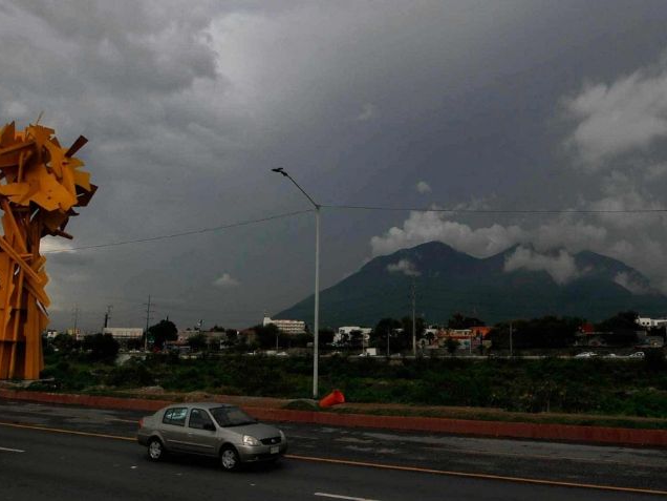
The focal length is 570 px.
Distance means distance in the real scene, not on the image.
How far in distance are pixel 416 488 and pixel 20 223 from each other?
3718cm

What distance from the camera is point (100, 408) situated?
28.0 m

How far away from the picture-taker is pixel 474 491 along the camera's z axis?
10.7 meters

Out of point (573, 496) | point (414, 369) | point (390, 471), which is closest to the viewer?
point (573, 496)

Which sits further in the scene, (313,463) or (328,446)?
(328,446)

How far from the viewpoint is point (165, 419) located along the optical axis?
45.4 feet

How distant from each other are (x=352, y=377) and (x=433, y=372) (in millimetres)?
11138

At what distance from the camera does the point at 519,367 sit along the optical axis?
72.7 metres

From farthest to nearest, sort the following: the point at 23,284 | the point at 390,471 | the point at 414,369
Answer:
the point at 414,369
the point at 23,284
the point at 390,471

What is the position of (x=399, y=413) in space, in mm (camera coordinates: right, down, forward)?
(2521, 6206, 21703)

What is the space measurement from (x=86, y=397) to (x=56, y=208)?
15.5m

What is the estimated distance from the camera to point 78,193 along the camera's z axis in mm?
42232

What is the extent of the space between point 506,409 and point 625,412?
526 centimetres

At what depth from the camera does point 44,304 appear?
4016cm

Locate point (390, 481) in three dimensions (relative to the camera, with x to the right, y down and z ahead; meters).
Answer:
(1.17, 4.69, 11.58)

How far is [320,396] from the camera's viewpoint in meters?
30.4

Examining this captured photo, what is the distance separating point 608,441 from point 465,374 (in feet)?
149

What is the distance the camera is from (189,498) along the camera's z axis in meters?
10.2

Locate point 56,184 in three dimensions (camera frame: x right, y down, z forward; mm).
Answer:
(-18453, -4409, 39655)

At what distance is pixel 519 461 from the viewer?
13749mm

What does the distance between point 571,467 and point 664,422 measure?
7073 mm

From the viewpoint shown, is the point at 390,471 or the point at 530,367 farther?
the point at 530,367

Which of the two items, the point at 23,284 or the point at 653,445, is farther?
the point at 23,284
